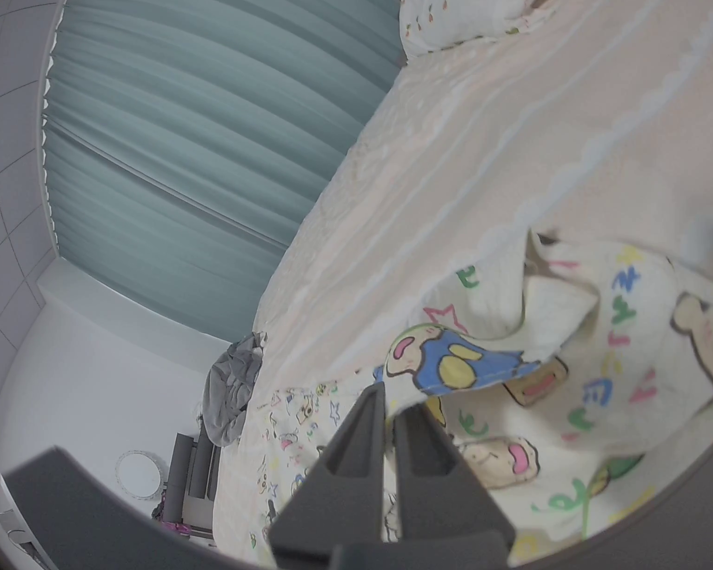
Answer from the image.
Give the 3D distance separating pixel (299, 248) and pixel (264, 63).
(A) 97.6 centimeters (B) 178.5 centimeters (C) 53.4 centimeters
A
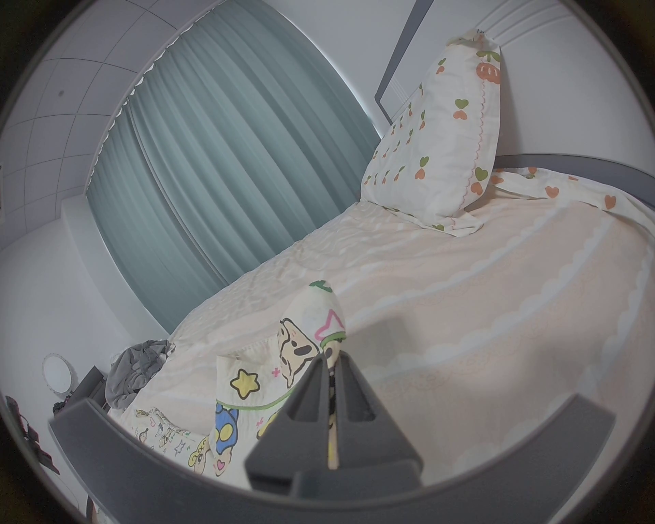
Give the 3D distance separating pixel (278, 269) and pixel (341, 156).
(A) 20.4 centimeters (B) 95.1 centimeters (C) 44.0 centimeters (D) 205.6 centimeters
B
